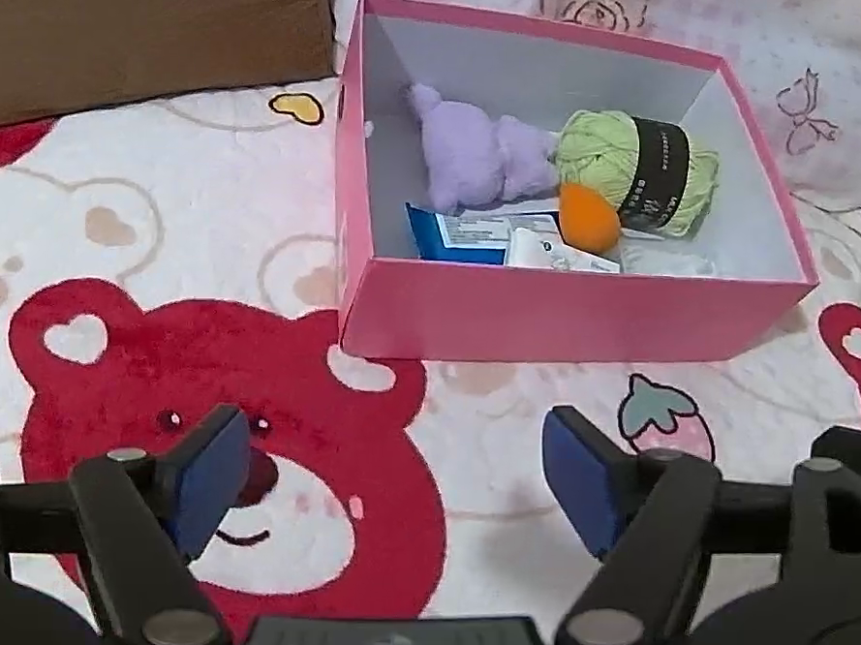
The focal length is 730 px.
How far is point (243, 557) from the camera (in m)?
0.340
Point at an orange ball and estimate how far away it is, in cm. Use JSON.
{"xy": [586, 224], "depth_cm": 46.6}
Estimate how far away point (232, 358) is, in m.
0.407
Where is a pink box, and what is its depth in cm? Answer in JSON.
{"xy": [538, 71], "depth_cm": 50.8}
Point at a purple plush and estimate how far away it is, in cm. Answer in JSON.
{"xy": [484, 162], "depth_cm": 48.5}
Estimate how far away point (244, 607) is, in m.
0.323
